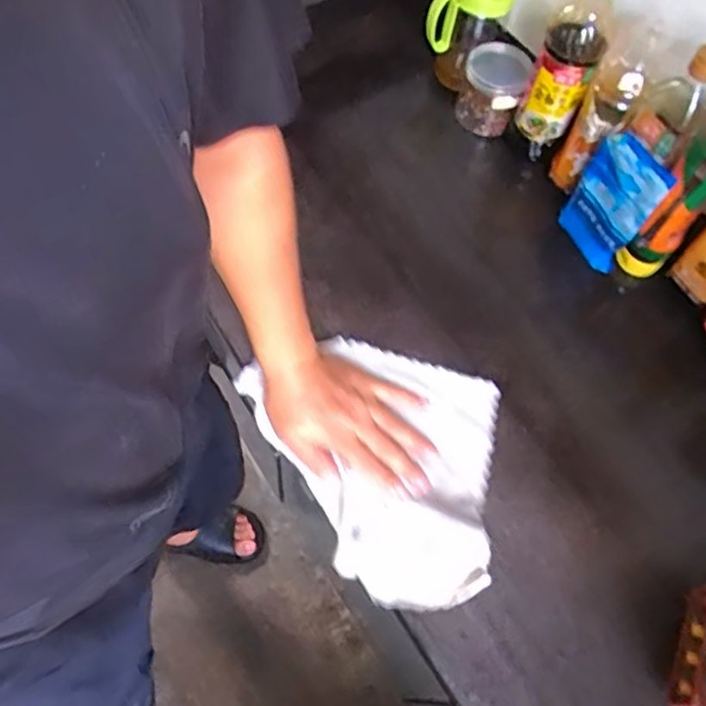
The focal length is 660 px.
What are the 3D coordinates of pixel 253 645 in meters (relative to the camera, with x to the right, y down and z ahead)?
(-0.195, 0.573, 1.286)

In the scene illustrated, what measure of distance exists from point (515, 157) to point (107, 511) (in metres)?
0.710

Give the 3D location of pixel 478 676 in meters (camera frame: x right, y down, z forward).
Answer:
(0.111, 0.287, 0.582)

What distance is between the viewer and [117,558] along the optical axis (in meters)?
0.416

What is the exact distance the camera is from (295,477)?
1.424m

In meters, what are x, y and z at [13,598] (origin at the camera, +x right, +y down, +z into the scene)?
(-0.180, 0.130, 0.348)

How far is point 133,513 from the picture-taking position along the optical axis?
0.397 m

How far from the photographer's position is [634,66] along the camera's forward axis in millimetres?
688

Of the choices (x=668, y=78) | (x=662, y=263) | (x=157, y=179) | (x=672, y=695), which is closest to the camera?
(x=157, y=179)

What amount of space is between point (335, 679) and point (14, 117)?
4.133ft

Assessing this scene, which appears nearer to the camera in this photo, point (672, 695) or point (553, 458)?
point (672, 695)

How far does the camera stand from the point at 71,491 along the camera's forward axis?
339 millimetres

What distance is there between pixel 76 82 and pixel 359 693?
1.265m

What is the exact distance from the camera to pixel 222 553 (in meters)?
1.331

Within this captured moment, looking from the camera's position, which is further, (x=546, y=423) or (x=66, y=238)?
(x=546, y=423)

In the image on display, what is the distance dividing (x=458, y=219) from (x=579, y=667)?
0.503 metres

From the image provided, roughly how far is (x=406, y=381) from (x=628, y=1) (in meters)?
0.480

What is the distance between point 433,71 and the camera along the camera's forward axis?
3.046 feet

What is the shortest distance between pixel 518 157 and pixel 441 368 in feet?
1.117

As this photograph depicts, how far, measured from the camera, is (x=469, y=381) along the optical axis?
71.3 cm

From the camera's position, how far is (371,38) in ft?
3.318

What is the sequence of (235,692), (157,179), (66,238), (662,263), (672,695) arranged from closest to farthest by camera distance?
(66,238)
(157,179)
(672,695)
(662,263)
(235,692)

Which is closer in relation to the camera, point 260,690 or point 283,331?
point 283,331
